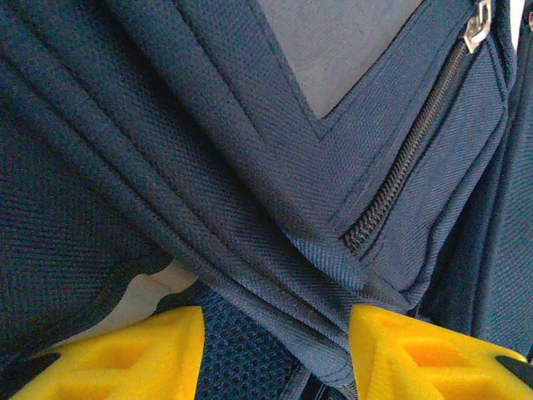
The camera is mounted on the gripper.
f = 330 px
Could you work out the full three-part move from my fingertips to the zipper located at (378, 207)? Reply in plain English.
=> 3.6 centimeters right, 2.1 centimeters up and 3.0 centimeters forward to reach the zipper located at (378, 207).
